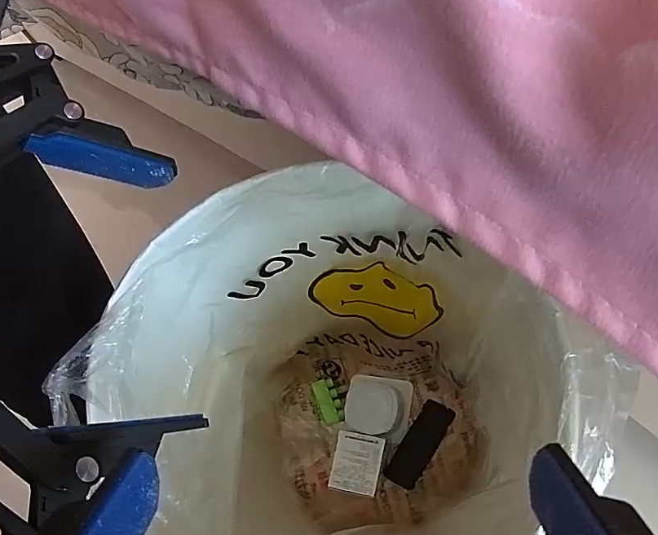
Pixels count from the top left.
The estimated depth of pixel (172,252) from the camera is 26.9 centimetres.
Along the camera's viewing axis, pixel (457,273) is 29.8 centimetres out.
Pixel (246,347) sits 37.6 centimetres from the camera.
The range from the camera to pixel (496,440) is 31.4 centimetres.
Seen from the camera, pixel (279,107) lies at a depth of 13.6 centimetres.
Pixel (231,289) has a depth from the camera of 32.9 centimetres.
